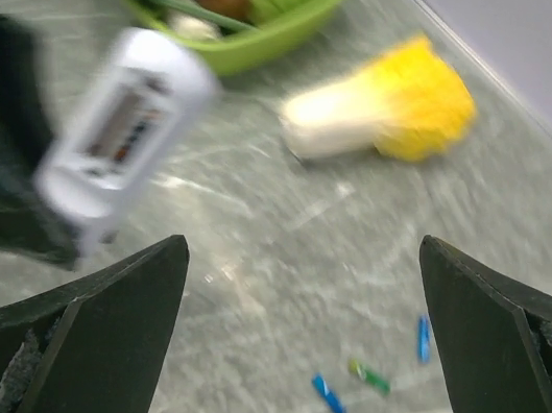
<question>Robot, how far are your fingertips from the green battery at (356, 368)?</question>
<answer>Around 28.5 cm</answer>
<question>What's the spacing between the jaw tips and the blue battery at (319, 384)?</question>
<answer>Around 27.9 cm</answer>
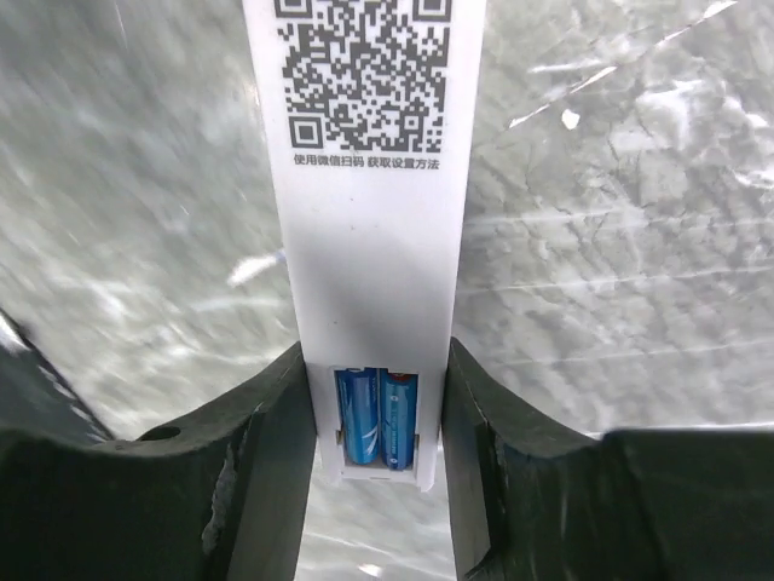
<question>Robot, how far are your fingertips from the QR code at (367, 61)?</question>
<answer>Around 9.1 cm</answer>
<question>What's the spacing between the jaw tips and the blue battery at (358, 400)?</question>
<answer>Around 2.9 cm</answer>
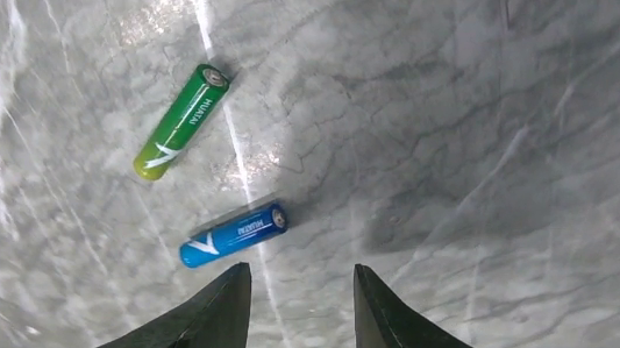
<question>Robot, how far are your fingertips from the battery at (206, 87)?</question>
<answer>Around 6.4 cm</answer>
